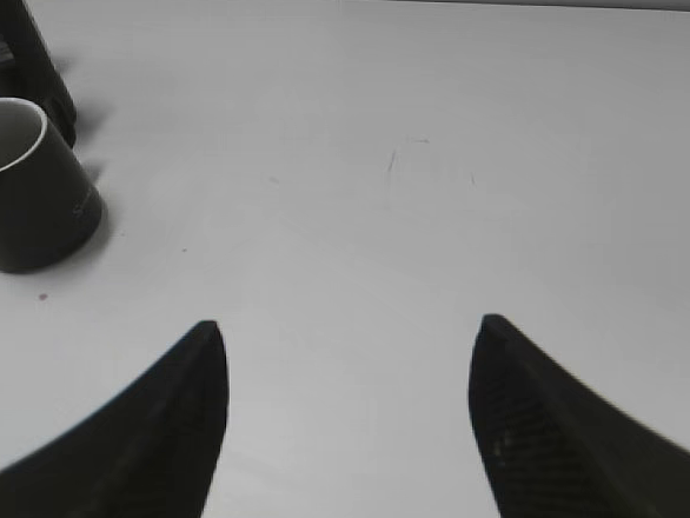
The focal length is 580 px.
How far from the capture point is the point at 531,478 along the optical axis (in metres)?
0.09

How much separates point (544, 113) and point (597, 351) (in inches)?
9.20

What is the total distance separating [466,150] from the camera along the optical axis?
47.7 cm

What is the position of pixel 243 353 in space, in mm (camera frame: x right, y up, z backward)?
(-65, -60, -371)

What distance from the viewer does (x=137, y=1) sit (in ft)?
2.12

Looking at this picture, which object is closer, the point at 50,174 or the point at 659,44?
the point at 50,174

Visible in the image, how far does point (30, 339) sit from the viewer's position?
15.15 inches

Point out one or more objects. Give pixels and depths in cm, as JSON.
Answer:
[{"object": "black mug", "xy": [27, 190], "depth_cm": 36.7}, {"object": "red wine bottle", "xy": [31, 57], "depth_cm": 45.5}]

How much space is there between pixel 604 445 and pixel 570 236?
36.8 centimetres

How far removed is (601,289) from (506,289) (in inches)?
2.46

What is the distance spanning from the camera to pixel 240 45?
585 millimetres

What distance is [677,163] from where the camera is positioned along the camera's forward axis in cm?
45.7

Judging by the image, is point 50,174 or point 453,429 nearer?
point 453,429

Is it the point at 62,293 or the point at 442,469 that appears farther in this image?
the point at 62,293

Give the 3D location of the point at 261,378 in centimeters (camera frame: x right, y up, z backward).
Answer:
(-5.1, -7.4, -36.0)

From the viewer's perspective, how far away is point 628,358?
1.168ft

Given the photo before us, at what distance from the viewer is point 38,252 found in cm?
40.4
